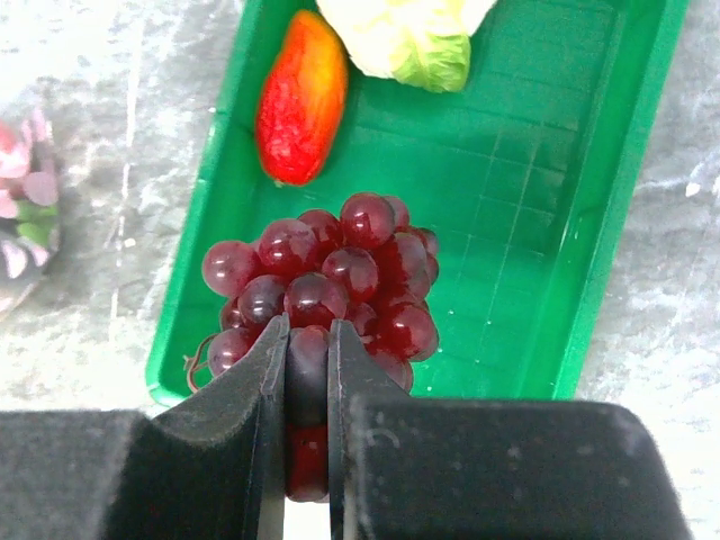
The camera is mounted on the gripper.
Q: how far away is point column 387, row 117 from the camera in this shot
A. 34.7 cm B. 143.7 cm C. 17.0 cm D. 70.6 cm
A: A
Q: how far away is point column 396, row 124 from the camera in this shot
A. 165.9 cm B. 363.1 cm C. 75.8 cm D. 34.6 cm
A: D
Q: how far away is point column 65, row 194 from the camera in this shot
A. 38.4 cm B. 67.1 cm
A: A
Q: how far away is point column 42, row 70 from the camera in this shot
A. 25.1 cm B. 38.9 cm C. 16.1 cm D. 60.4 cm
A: B
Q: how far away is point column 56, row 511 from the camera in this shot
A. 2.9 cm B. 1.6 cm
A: A
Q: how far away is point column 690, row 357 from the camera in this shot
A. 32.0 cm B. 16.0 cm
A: A
